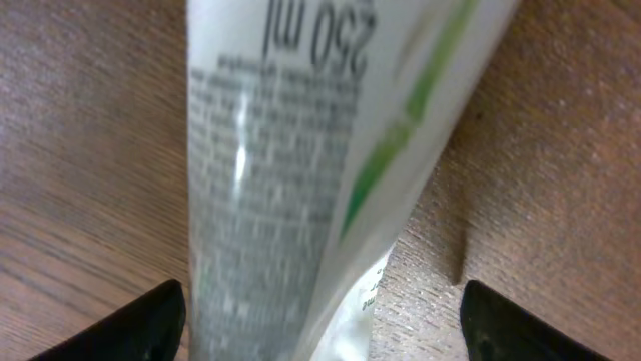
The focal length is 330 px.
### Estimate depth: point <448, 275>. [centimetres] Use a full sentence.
Point <448, 275> is at a depth of 10.3 centimeters.

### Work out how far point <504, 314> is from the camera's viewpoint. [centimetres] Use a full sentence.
The picture puts point <504, 314> at a depth of 7.2 centimeters.

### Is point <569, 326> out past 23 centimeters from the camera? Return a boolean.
False

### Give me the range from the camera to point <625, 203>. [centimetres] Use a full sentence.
The depth of point <625, 203> is 9.0 centimeters.

